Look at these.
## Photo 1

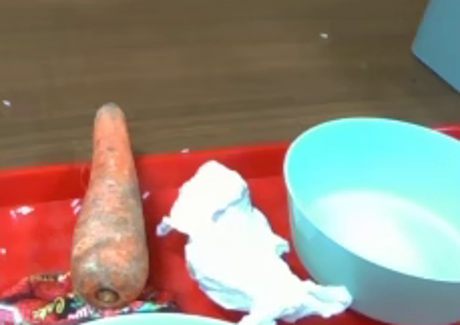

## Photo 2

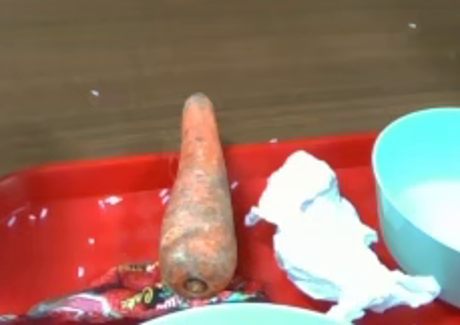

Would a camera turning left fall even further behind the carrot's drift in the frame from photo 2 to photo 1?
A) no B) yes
A
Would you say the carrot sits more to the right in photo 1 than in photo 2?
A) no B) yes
A
